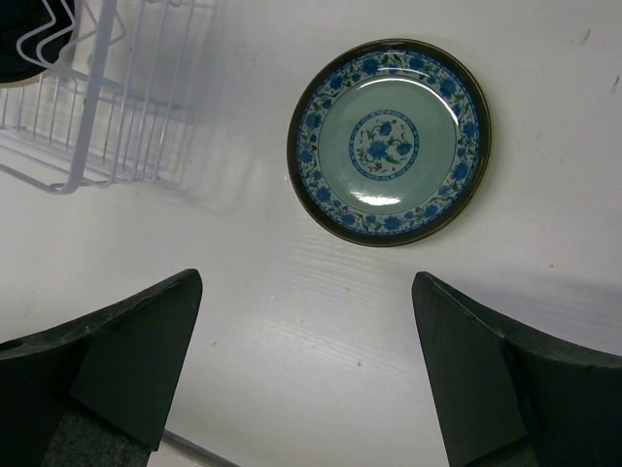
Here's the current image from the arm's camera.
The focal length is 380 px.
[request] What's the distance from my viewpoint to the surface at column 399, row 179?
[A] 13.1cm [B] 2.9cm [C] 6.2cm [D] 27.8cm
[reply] D
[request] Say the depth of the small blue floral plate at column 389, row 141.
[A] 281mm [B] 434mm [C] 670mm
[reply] A
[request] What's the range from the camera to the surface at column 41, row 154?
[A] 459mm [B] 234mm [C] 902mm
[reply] A
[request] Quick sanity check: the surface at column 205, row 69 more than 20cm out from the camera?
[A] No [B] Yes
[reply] B
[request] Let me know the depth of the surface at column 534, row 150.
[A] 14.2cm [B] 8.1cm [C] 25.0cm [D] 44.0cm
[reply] C
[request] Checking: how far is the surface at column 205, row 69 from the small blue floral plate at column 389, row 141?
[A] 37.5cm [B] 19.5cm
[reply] B
